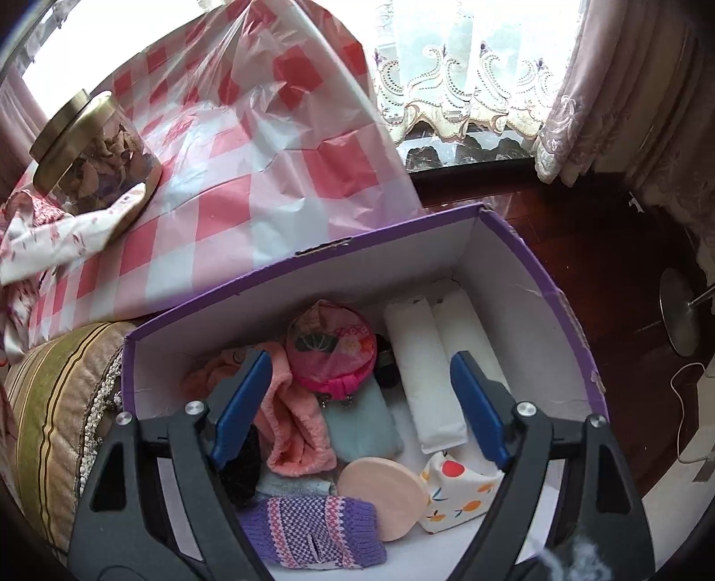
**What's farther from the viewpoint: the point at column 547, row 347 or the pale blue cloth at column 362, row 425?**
pale blue cloth at column 362, row 425

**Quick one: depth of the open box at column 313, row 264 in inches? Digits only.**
7.0

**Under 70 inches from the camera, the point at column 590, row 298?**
Yes.

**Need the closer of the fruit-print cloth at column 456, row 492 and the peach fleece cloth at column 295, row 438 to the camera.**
fruit-print cloth

